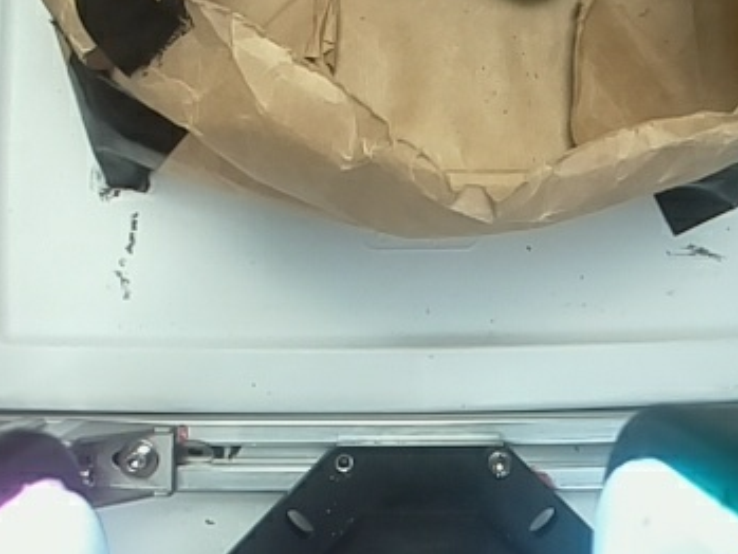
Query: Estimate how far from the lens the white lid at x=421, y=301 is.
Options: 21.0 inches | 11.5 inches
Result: 11.5 inches
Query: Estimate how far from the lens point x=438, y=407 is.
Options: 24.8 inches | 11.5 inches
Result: 11.5 inches
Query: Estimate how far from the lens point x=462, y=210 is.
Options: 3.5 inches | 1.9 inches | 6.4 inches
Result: 6.4 inches
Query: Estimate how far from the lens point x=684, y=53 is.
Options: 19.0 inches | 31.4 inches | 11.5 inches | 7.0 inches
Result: 11.5 inches
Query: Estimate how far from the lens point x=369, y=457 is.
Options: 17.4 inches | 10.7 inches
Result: 10.7 inches
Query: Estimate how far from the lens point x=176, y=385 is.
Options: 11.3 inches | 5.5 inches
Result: 11.3 inches
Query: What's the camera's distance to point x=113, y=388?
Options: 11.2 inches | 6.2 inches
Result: 11.2 inches
